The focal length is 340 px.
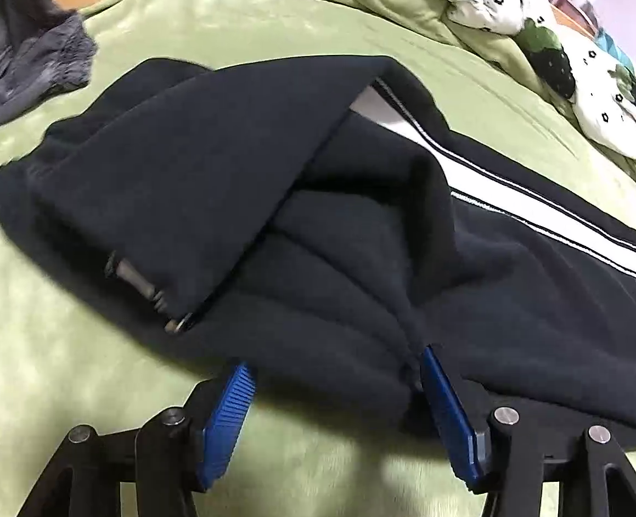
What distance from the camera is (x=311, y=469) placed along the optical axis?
0.370ft

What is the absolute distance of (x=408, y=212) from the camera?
6.33 inches

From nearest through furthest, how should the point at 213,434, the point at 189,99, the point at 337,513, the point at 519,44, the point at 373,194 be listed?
the point at 213,434 < the point at 337,513 < the point at 189,99 < the point at 373,194 < the point at 519,44

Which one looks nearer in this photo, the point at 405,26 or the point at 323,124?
the point at 323,124

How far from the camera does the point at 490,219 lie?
21.3cm

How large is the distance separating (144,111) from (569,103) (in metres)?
0.867

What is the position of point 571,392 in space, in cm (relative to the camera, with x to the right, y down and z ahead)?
(13.1, 7.0, 13.0)

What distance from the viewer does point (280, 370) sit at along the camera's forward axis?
114 mm

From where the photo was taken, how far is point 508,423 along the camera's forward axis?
0.208 feet

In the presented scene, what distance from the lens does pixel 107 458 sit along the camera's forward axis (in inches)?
2.35

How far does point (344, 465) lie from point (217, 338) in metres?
0.070

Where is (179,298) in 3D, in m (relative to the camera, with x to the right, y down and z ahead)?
(-0.049, 0.014, 0.113)

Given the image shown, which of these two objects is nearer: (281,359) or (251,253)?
(281,359)

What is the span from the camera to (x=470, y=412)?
0.071m

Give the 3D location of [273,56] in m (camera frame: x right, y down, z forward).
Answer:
(-0.051, -0.220, 0.321)

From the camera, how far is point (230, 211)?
0.127 meters

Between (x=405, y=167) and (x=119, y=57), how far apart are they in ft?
1.066

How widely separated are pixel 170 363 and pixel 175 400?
1.6 cm

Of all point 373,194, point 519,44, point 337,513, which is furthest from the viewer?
point 519,44

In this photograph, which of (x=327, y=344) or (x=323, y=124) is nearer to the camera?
(x=327, y=344)

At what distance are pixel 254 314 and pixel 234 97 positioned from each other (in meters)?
0.095

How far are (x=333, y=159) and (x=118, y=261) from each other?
4.05 inches

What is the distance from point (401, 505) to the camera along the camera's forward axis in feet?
0.359
